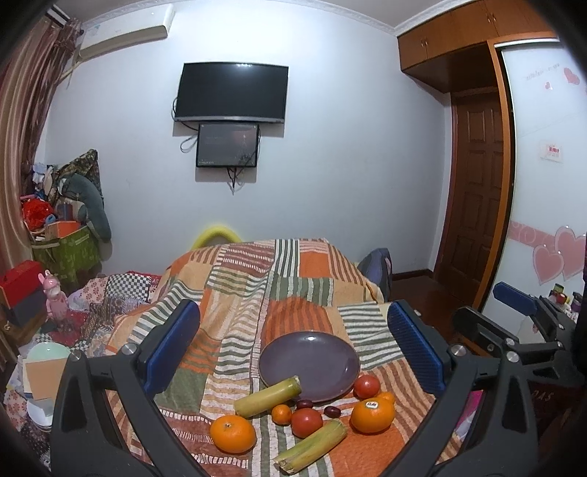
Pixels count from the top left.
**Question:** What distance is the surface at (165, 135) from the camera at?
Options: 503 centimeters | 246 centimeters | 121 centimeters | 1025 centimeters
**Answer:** 121 centimeters

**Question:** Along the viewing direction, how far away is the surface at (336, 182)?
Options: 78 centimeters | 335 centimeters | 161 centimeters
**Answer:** 161 centimeters

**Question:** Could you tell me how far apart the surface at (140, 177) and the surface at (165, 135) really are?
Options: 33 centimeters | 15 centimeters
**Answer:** 33 centimeters

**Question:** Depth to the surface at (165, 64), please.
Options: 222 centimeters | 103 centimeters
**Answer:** 103 centimeters

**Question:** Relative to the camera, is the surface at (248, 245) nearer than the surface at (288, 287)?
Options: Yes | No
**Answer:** No

